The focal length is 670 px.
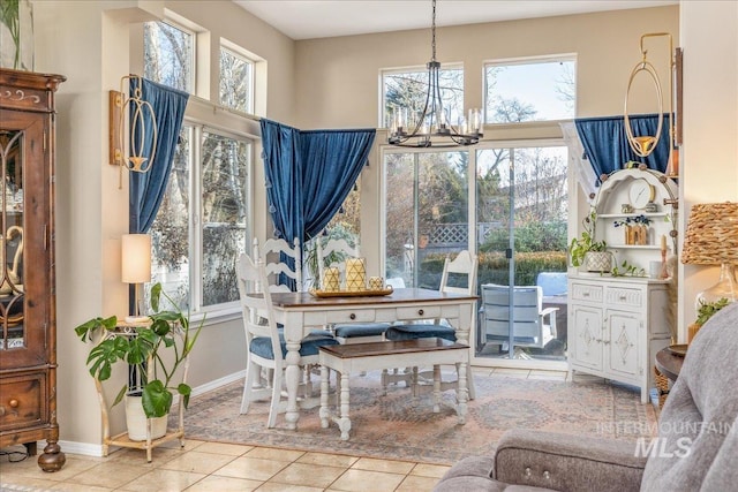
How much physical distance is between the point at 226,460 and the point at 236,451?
0.53 ft

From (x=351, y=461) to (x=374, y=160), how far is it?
3512 mm

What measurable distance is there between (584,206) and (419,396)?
2.30m

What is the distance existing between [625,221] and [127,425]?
4.12 m

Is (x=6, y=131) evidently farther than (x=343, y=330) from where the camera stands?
No

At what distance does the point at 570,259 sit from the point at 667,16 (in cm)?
219

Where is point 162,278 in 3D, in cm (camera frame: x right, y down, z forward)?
(-152, 24, 490)

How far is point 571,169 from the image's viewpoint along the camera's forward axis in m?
5.95

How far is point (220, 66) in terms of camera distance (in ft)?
18.2

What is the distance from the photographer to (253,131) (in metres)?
5.93

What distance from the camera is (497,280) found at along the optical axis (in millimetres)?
6215

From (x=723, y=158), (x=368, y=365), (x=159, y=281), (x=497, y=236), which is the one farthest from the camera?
(x=497, y=236)

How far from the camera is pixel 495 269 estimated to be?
6.22 metres

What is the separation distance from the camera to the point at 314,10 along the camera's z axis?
5762mm

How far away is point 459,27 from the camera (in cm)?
618

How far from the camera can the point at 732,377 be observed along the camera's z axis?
4.27ft

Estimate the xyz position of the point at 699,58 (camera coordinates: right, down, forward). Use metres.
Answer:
(1.57, -0.90, 3.18)

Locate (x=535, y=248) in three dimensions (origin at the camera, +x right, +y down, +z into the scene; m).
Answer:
(1.53, 0.02, 6.11)

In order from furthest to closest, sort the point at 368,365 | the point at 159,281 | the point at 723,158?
1. the point at 159,281
2. the point at 368,365
3. the point at 723,158

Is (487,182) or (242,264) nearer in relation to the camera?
(242,264)

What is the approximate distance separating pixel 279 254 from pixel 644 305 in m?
3.17

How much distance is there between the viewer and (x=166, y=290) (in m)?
4.96

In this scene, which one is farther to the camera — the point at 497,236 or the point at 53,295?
the point at 497,236
